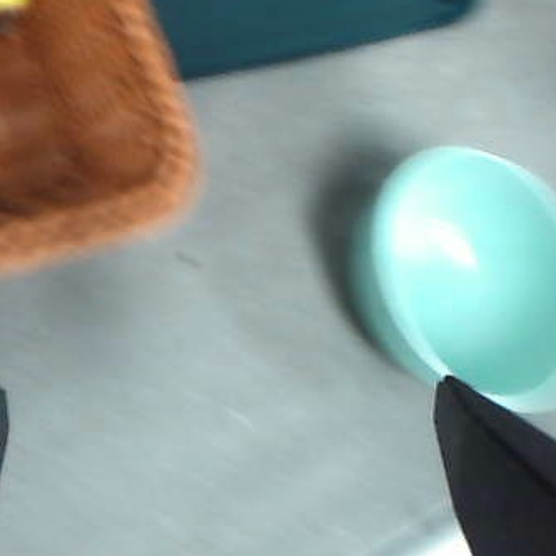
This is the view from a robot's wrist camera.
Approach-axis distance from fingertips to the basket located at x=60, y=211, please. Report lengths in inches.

6.5 inches more.

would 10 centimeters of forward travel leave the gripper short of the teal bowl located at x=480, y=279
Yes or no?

Yes.

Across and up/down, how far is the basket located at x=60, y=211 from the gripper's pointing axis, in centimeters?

In the gripper's own frame, pointing the fingers straight at the basket located at x=60, y=211 calls for a shift of 6.3 centimeters to the left and 2.6 centimeters down.

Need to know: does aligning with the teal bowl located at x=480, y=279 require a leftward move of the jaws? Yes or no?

No.

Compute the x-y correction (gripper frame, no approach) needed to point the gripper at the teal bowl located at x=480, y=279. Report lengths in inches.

The gripper should go 5.4 inches to the right and 4.0 inches down.

